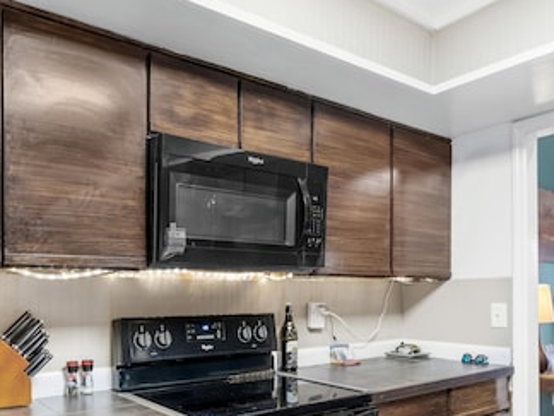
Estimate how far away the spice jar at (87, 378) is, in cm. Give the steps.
Edges: (87, 358), (86, 393)
Real span: about 12.3 cm
Apparent span = sqrt((87 - 86)^2 + (393 - 358)^2) = 35 px
Focal length: about 540 px
Distance = focal length * real span / apparent span = 540 * 12.3 / 35 = 189.8 cm
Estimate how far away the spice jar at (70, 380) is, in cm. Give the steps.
Edges: (71, 360), (71, 395)
Real span: about 12.3 cm
Apparent span = 395 - 360 = 35 px
Distance = focal length * real span / apparent span = 540 * 12.3 / 35 = 189.8 cm
